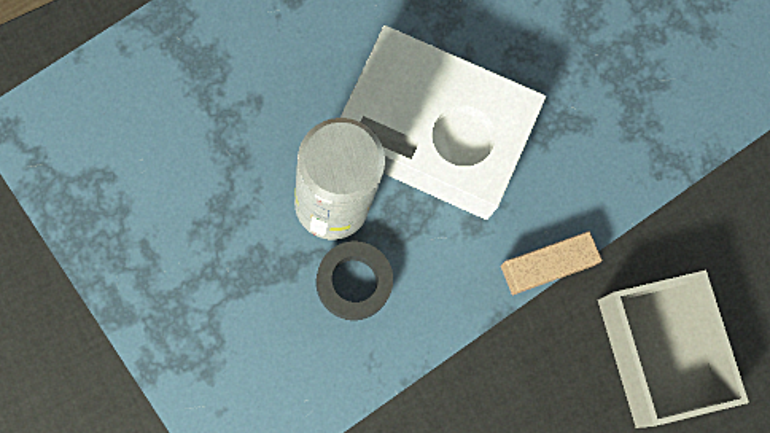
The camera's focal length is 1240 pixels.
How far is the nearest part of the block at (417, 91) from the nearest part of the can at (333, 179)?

Roughly 0.01 meters.

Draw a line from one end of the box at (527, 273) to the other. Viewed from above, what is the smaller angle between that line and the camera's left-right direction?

Roughly 21°.

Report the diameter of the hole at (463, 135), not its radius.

Roughly 0.04 meters.

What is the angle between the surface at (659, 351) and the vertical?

Roughly 90°.

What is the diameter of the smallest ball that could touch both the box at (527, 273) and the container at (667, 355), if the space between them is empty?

Roughly 0.02 meters.

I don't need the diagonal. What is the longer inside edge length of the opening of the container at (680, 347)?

Roughly 0.08 meters.

